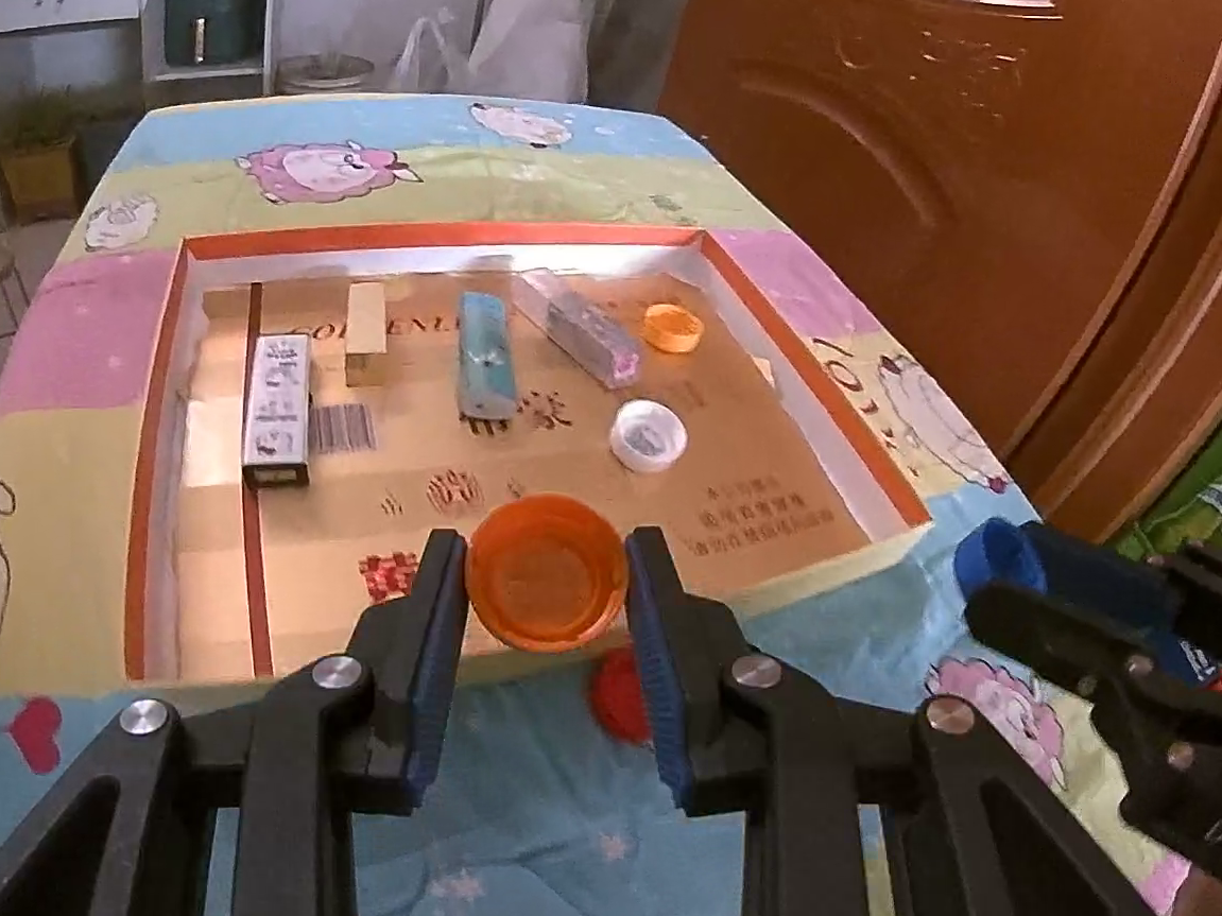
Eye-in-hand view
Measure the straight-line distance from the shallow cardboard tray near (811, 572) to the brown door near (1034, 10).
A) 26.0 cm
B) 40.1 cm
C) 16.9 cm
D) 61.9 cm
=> D
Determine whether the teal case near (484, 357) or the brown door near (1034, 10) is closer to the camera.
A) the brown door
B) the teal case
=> B
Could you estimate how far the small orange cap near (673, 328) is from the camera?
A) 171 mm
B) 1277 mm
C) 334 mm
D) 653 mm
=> C
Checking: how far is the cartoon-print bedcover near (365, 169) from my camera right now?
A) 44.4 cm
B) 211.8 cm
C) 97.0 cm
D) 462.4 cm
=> A
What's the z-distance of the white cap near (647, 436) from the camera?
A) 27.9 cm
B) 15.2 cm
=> A
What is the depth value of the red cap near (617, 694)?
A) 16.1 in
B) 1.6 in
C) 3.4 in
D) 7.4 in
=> D
